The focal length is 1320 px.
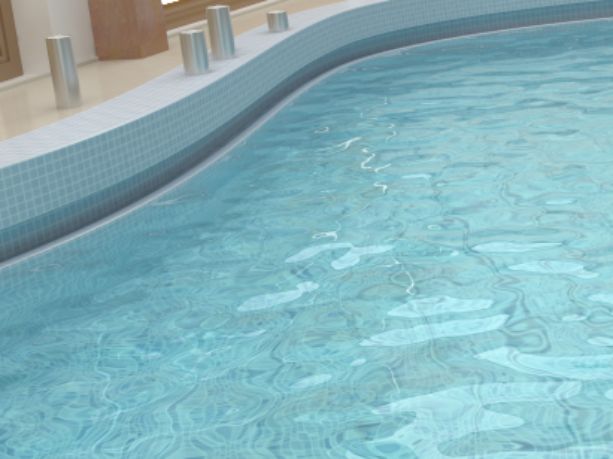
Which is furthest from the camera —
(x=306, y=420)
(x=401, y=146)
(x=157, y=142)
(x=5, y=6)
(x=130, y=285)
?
(x=5, y=6)

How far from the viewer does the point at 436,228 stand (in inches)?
172

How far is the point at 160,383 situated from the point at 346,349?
0.47m

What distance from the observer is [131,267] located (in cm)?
440

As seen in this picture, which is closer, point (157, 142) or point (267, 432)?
point (267, 432)

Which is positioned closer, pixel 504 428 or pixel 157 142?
pixel 504 428

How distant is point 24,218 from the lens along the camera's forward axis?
464 centimetres

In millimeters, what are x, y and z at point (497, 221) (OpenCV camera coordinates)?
(634, -26, 4368)

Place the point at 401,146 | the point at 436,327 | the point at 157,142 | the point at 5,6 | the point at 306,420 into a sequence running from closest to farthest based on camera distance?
the point at 306,420, the point at 436,327, the point at 157,142, the point at 401,146, the point at 5,6

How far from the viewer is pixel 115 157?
5037 millimetres

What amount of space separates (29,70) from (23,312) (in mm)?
3550

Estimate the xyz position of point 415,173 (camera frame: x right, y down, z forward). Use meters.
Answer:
(0.43, -0.22, 5.17)

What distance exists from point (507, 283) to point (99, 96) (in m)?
3.14

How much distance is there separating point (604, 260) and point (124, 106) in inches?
93.3

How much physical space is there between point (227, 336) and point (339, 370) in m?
0.46

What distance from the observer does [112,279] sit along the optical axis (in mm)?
4299

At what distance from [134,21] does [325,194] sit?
9.36 ft

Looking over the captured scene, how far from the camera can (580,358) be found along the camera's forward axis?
3136mm

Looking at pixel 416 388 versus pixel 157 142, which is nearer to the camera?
pixel 416 388

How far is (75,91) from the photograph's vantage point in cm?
609

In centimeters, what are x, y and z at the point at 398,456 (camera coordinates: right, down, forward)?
(19, 47, 277)

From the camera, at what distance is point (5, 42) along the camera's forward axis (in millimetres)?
7284

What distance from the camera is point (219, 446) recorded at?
2951 millimetres
